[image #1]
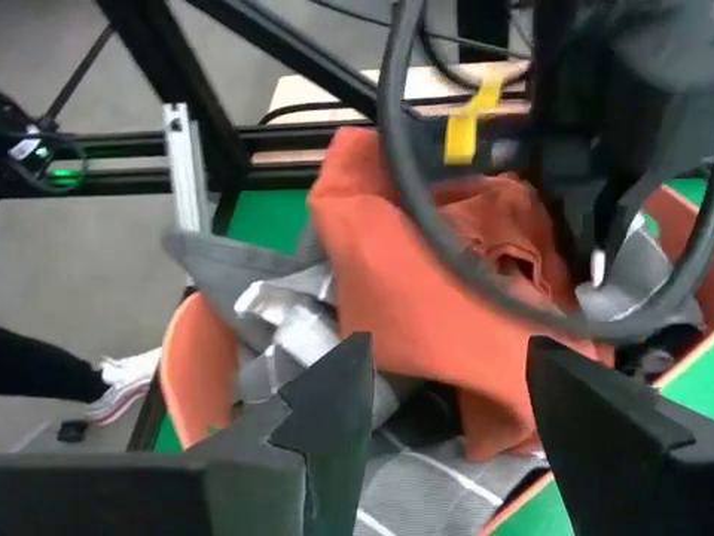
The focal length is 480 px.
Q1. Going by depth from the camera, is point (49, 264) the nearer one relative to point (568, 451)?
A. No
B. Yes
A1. A

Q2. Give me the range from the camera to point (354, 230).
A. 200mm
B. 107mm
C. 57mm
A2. A

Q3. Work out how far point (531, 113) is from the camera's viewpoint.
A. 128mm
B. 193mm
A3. B

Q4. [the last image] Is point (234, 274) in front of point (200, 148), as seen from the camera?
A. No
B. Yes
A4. B

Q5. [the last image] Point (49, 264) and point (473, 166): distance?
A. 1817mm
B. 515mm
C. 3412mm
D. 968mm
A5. A

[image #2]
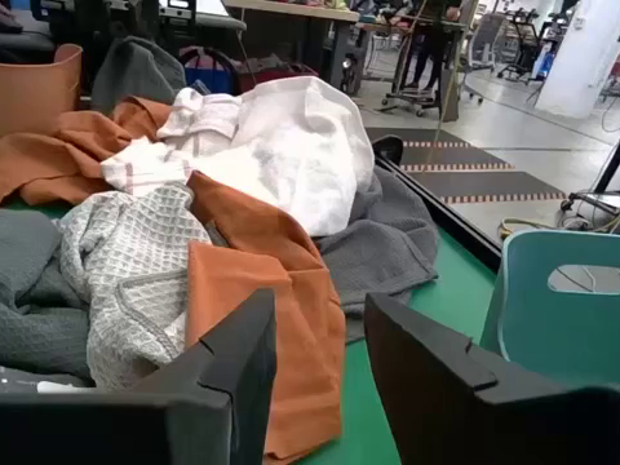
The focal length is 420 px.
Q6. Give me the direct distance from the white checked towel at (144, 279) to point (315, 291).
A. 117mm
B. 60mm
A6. A

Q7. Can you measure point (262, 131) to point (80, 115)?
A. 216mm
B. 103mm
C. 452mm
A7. A

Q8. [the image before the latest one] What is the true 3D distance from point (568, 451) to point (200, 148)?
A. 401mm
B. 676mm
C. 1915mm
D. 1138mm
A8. A

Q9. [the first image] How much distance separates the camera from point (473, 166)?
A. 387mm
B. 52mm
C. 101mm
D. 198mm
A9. D

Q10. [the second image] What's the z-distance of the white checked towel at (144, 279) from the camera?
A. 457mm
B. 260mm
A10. B

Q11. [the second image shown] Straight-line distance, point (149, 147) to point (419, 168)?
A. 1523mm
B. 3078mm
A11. B

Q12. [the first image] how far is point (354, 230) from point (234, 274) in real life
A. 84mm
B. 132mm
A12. A

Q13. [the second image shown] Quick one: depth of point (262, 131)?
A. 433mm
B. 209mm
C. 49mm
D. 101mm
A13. A

